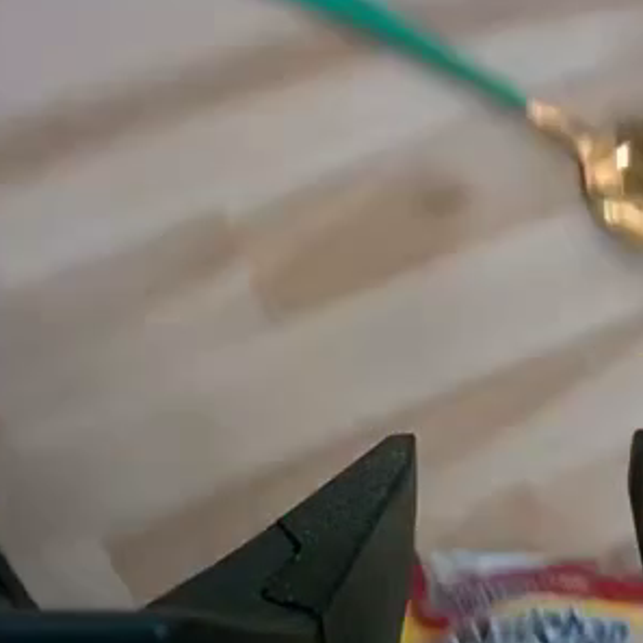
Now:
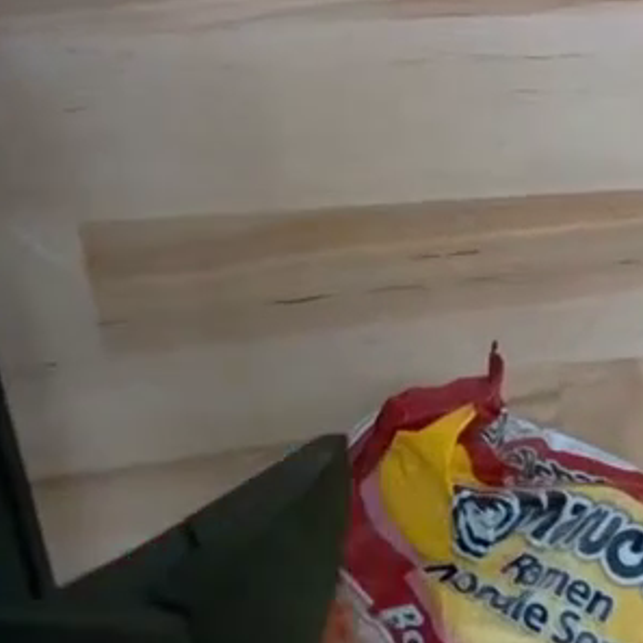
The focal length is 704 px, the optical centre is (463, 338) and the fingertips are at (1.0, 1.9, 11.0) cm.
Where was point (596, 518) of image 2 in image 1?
[519, 619]
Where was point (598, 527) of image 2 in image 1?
[524, 623]
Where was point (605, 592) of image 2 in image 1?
out of view
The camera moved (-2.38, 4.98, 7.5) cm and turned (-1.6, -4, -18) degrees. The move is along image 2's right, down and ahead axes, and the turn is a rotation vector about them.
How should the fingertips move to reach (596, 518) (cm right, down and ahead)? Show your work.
In image 1: (519, 619)
Lens distortion: small
With the camera's turn undone = (519, 619) rotated by (1.6, 4, 18) degrees = (481, 609)
Parallax in x = 481 - 596 = -115 px
Pixels from centre = 481 - 463 = 18 px
Depth = (focal length · move right - pixels from centre · move ahead) / parallax = (704 · (-2.38) - 18 · 7.5) / (-115) = (-1675.52 - 135) / (-115) = -1810.52 / (-115) = 15.7 cm
Right of the camera = (x - centre x) · depth / focal length = (596 - 463) · 15.7 / 704 = 3.0 cm
Down from the camera = (y - centre y) · depth / focal length = (518 - 338) · 15.7 / 704 = 4.0 cm
Offset = (right, down, depth) - fingertips = (3.0, 4.0, 15.7) - (1.0, 1.9, 11.0) = (2.0, 2.1, 4.7) cm
Would closing now pinch that exact spot? no
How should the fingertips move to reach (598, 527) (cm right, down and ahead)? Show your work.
In image 1: (524, 623)
Lens distortion: small
With the camera's turn undone = (524, 623) rotated by (1.6, 4, 18) degrees = (484, 614)
Parallax in x = 484 - 598 = -114 px
Pixels from centre = 484 - 463 = 21 px
Depth = (focal length · move right - pixels from centre · move ahead) / parallax = (704 · (-2.38) - 21 · 7.5) / (-114) = (-1675.52 - 157.5) / (-114) = -1833.02 / (-114) = 16.1 cm
Right of the camera = (x - centre x) · depth / focal length = (598 - 463) · 16.1 / 704 = 3.1 cm
Down from the camera = (y - centre y) · depth / focal length = (527 - 338) · 16.1 / 704 = 4.3 cm
Offset = (right, down, depth) - fingertips = (3.1, 4.3, 16.1) - (1.0, 1.9, 11.0) = (2.1, 2.4, 5.1) cm
Would closing now pinch that exact spot? no
